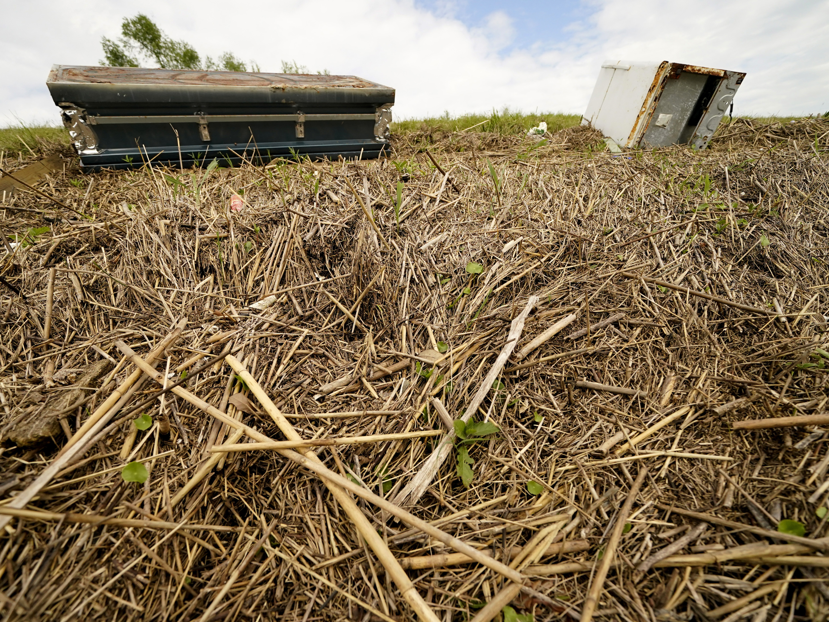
In camera coordinates, the metal casket at pixel (216, 116) has a depth of 9 feet.
The 3D distance between the rusted casket lid at pixel (206, 86) and pixel (560, 437) comes to 9 feet.
Checking the rusted casket lid at pixel (206, 86) against pixel (620, 617), the farther from the camera turns out to be the rusted casket lid at pixel (206, 86).
In the real scene, pixel (2, 300) and the metal casket at pixel (216, 116) are separated by 6 feet, point to point.
Of the two, pixel (560, 437) and pixel (609, 591), the farther is pixel (560, 437).
Pixel (2, 300) is at a depth of 5 feet.
